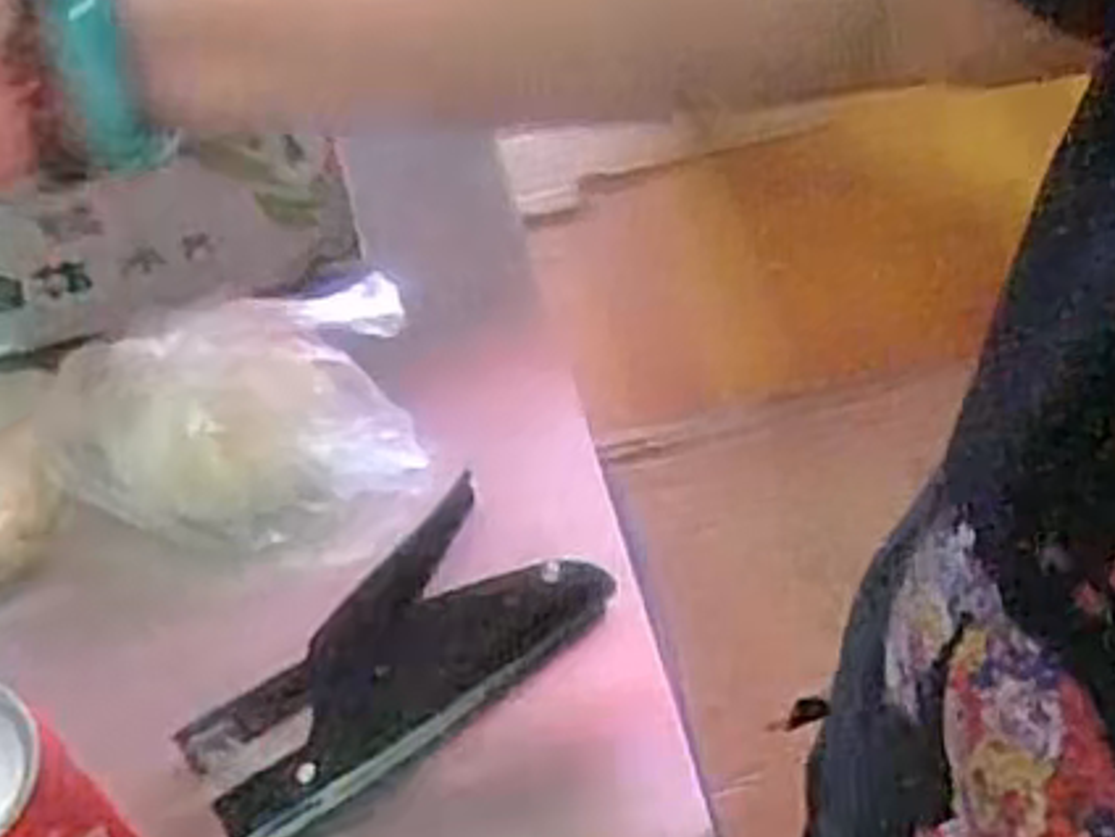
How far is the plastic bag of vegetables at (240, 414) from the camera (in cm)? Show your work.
Edges: (51, 433), (421, 433)
Actual span ≈ 14.1 cm
Span in pixels = 421 - 51 = 370 px
Focal length ≈ 1600 px
Depth = focal length · actual span / span in pixels = 1600 · 14.1 / 370 = 61.0 cm
